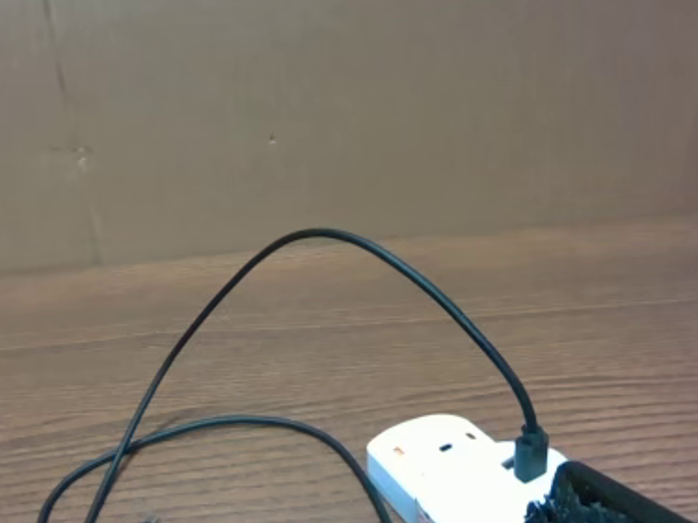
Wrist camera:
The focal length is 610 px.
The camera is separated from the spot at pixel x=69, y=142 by 567 millimetres.
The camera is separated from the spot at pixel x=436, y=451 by 322 millimetres.
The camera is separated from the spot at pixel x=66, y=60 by 537 millimetres.
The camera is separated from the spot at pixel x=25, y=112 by 549 millimetres.
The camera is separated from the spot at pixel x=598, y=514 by 87 millimetres.
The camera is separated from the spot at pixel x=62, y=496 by 324 millimetres.
